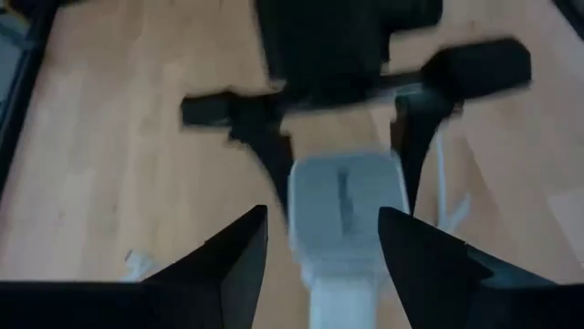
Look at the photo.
What distance separates the block at <339, 294> from the camera? Use inches.
Answer: 5.6in
Between the spot at <366, 276> and the block at <339, 294>, how far is it? Use inches.
Answer: 0.6in
From where this photo was taken, how far away is the spot at <470, 181>? Use inches.
Answer: 11.5in
Give me the depth of the spot at <366, 276>. Use inches.
Answer: 5.7in
Which is closer to where the photo was taken from, the spot at <441, 272> or the spot at <370, 126>?
Answer: the spot at <441, 272>
